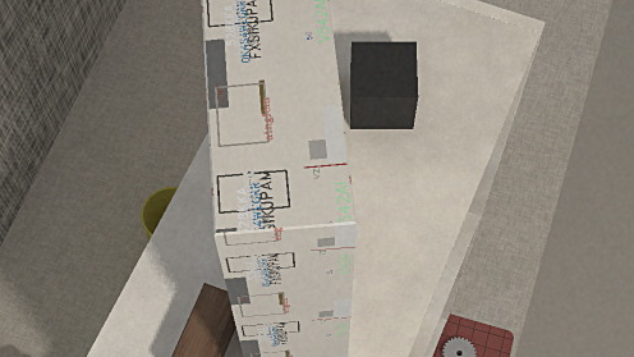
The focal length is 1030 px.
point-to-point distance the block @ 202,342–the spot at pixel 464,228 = 46.0 centimetres
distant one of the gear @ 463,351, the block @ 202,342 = The gear
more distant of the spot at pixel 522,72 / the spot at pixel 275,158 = The spot at pixel 522,72
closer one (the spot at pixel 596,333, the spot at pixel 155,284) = The spot at pixel 155,284
